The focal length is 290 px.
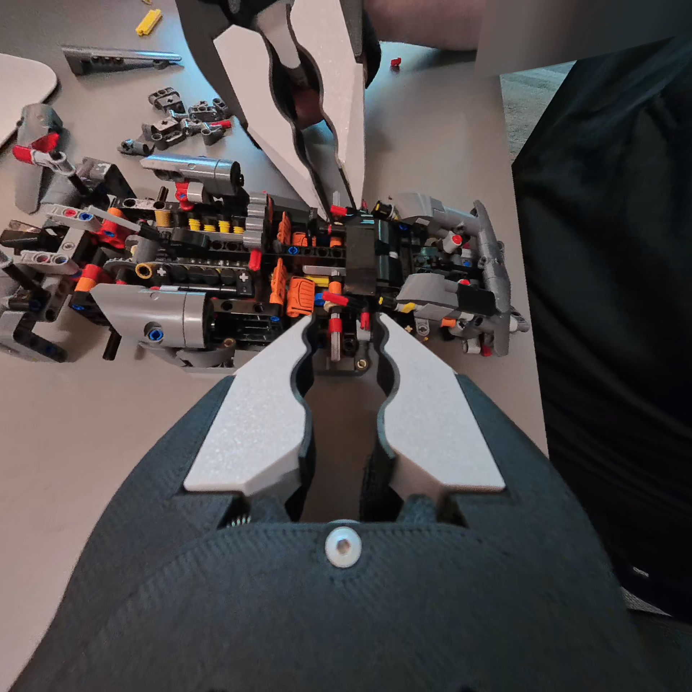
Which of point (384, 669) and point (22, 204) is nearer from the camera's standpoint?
point (384, 669)

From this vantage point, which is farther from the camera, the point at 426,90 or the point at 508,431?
the point at 426,90

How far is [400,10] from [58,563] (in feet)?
1.47

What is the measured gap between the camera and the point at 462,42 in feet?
0.98

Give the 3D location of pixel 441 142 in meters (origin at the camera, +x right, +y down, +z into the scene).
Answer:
(0.087, -0.186, 0.266)

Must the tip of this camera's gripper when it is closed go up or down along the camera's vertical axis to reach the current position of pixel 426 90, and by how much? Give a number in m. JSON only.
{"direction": "up", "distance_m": 0.243}

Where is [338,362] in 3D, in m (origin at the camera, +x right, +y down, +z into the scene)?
(-0.004, 0.009, 0.162)

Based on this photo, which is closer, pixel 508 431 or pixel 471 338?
pixel 508 431

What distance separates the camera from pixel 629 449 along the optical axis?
0.611 feet

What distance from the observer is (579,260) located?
18.5 centimetres

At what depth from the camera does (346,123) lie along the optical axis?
0.486 ft

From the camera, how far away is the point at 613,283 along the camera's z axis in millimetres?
168

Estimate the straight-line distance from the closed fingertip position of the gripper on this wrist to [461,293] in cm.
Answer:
6.0

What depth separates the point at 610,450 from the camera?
0.20 meters

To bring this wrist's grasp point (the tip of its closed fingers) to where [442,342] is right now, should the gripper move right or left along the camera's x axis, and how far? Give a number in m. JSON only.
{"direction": "right", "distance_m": 0.063}

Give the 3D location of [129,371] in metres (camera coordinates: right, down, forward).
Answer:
(-0.119, 0.014, 0.160)

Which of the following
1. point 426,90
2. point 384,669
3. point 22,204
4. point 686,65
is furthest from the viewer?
point 426,90

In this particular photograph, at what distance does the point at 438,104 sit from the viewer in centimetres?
28.7

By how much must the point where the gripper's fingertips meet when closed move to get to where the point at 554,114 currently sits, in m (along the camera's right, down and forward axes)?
(0.167, -0.170, 0.080)

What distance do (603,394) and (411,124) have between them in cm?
27.2

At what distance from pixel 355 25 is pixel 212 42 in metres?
0.07

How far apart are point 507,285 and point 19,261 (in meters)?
0.25

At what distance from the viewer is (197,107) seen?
0.24 metres

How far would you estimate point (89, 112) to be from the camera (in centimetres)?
22.9

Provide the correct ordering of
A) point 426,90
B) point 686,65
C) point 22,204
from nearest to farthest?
point 686,65
point 22,204
point 426,90

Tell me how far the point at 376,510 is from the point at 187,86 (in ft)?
1.19

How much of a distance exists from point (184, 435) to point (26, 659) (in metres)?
0.14
